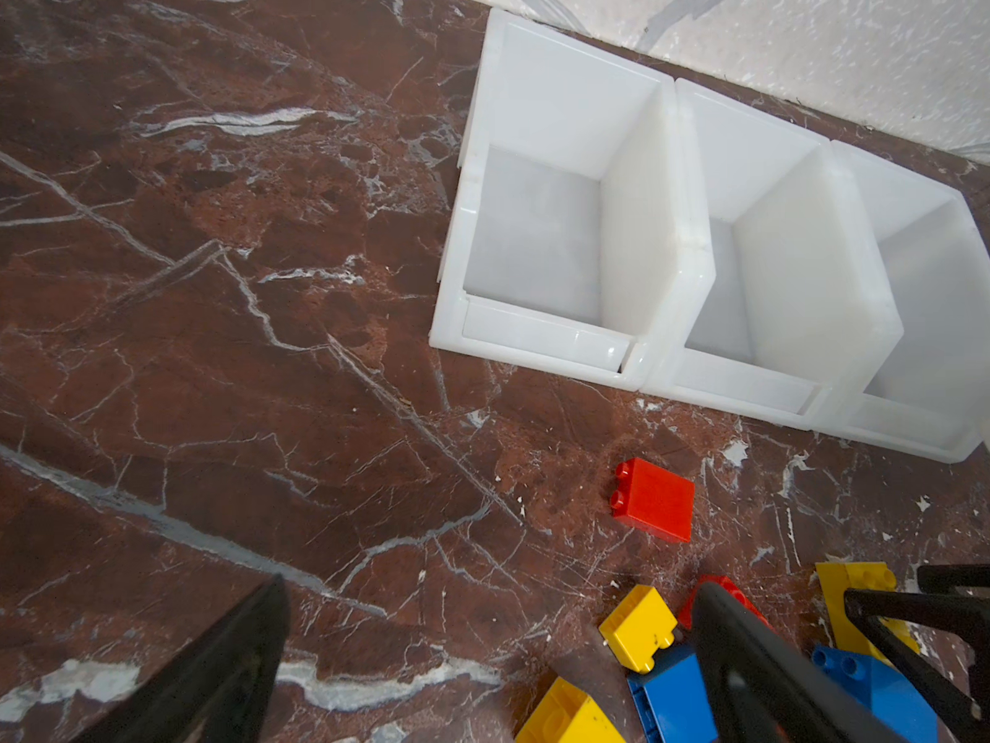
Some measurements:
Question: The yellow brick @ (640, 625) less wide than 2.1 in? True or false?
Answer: true

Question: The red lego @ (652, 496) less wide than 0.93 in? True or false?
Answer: false

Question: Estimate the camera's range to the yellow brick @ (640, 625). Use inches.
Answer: approximately 8.0 in

